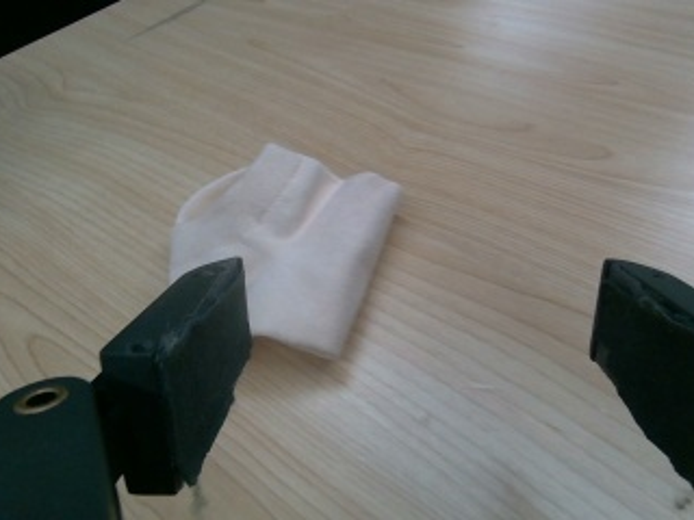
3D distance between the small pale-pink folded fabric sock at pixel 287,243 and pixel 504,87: 17 cm
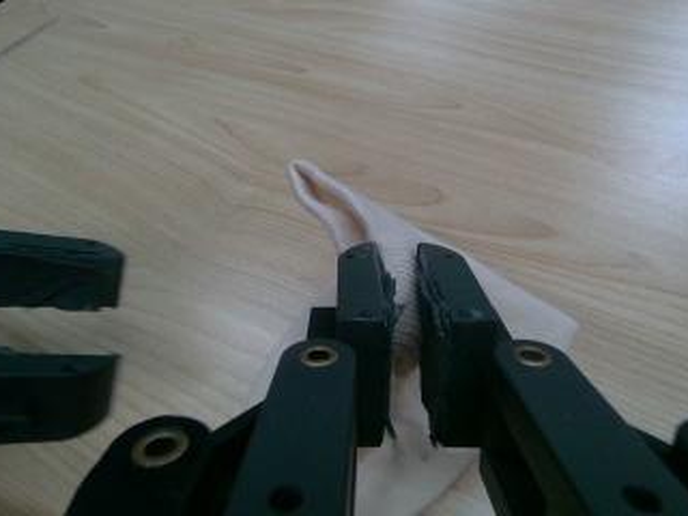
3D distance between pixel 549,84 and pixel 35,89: 32 cm
